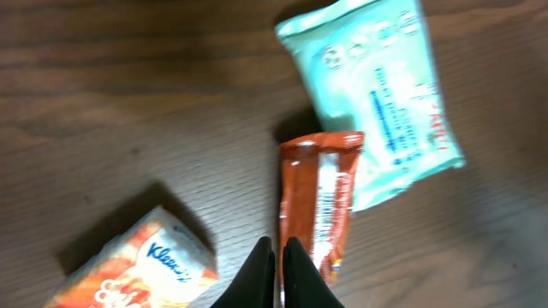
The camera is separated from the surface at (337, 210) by 161 mm.
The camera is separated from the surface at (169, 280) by 148 mm.
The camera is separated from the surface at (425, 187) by 217 mm.
